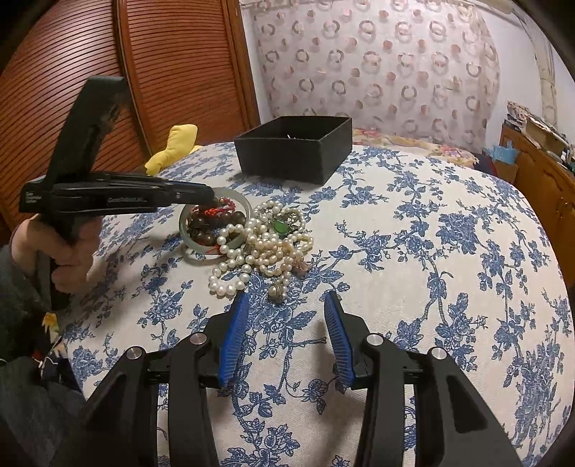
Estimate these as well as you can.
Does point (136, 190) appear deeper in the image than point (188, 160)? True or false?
False.

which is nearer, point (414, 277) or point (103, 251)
Point (414, 277).

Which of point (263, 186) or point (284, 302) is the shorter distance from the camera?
Point (284, 302).

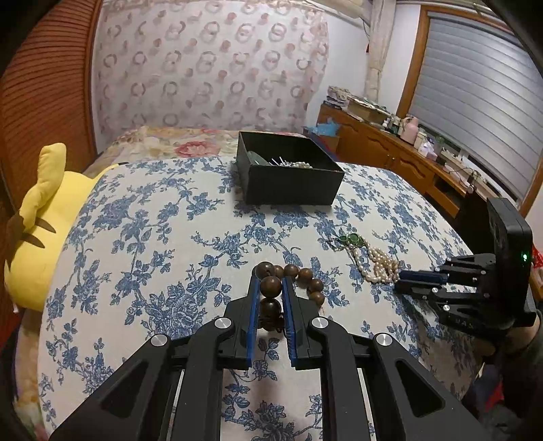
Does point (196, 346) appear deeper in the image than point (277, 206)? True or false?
False.

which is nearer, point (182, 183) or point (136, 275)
Point (136, 275).

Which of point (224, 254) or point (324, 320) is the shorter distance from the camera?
Point (324, 320).

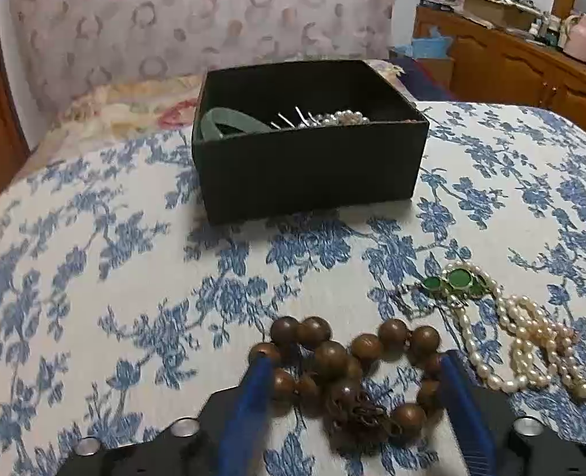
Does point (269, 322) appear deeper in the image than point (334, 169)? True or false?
False.

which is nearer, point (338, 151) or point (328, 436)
Point (328, 436).

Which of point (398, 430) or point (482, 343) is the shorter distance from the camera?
Point (398, 430).

